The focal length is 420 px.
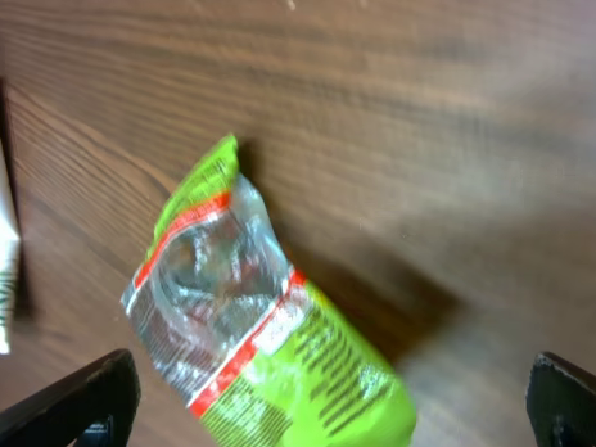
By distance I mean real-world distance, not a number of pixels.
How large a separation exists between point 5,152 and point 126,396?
1.095 ft

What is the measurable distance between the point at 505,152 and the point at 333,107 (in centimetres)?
8.2

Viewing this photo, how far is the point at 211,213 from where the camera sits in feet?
0.654

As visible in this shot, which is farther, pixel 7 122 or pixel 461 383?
pixel 7 122

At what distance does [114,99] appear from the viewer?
27.7 cm

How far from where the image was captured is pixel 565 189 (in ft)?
0.511

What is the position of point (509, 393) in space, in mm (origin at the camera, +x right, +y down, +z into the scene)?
(94, 75, 177)

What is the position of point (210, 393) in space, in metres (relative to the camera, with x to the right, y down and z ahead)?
(-0.041, 0.080, 0.200)

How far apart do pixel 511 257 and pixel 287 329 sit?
3.94 inches

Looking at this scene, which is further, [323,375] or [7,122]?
[7,122]

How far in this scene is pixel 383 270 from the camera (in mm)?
199

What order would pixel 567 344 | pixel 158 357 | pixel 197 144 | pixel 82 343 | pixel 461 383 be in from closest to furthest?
pixel 567 344 < pixel 461 383 < pixel 158 357 < pixel 197 144 < pixel 82 343

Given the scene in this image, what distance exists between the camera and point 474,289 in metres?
0.179

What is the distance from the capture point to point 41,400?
0.072m

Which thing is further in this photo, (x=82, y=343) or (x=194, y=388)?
(x=82, y=343)

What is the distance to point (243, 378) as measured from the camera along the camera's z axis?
19.0 centimetres

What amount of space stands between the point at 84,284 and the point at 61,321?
0.159 feet

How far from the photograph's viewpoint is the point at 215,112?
0.238m

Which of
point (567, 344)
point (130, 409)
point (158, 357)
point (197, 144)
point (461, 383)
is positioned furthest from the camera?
point (197, 144)

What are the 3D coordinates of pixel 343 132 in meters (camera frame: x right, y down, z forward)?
(0.022, -0.044, 0.200)

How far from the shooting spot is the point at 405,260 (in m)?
0.193

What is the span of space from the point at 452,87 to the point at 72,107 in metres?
0.257

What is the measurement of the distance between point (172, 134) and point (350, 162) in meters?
0.117
